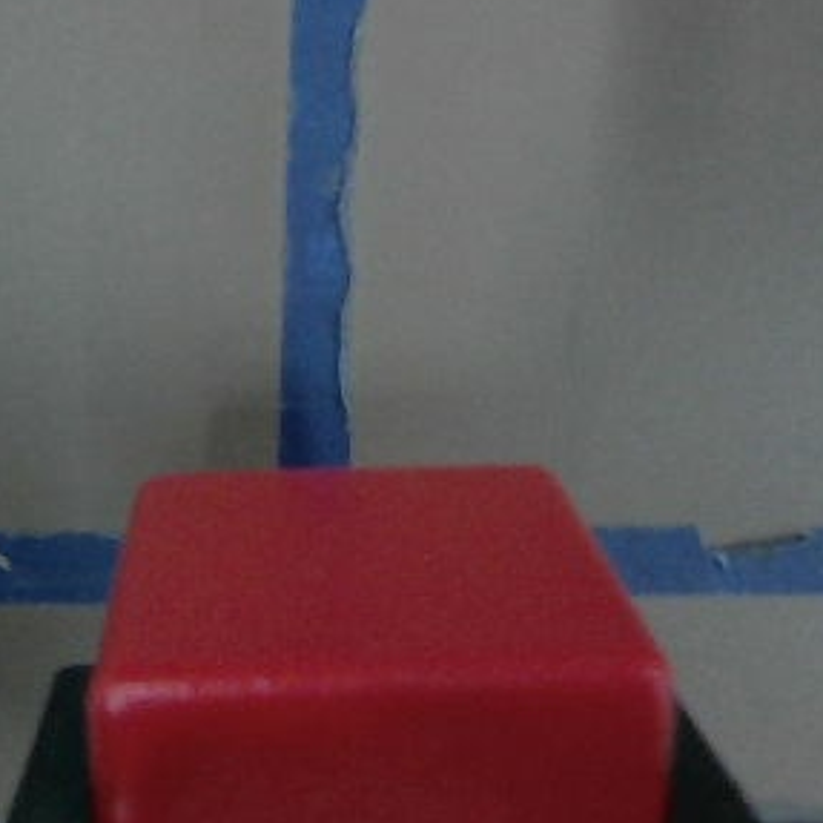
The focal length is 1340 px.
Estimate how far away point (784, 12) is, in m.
0.178
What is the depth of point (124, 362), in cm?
18.1
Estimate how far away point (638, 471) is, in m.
0.188
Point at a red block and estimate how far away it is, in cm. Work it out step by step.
Pixel: (385, 695)
Edges: (90, 703), (672, 703)
Size in pixels = 672 - 90 = 582 px
Real size ~ 5.0 cm
Distance = focal length * real size / size in pixels = 1340 * 5.0 / 582 = 11.5 cm
